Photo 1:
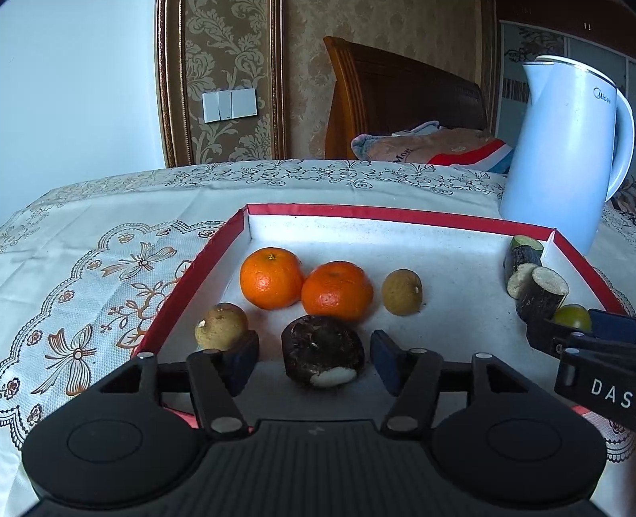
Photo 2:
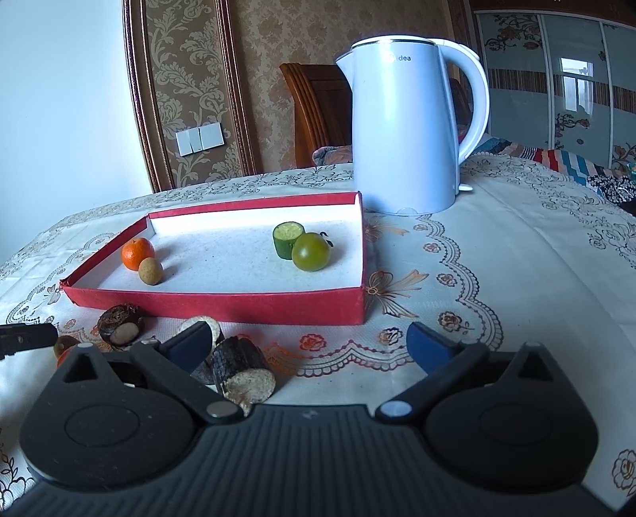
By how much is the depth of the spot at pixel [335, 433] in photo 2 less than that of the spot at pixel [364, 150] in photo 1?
39.1 inches.
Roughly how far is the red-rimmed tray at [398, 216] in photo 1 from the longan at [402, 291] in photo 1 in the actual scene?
Approx. 3.7 inches.
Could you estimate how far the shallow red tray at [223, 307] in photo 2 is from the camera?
Approx. 8.3 inches.
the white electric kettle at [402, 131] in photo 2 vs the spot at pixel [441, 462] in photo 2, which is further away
The white electric kettle at [402, 131] in photo 2.
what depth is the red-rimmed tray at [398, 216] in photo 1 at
Approx. 10.1 inches.
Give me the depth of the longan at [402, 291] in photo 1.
Approx. 7.2 inches.
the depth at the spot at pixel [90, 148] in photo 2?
Approx. 31.2 inches.
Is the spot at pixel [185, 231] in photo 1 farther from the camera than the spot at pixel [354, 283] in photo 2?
Yes.
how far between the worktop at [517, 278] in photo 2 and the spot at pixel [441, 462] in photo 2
Approx. 9.4 inches.
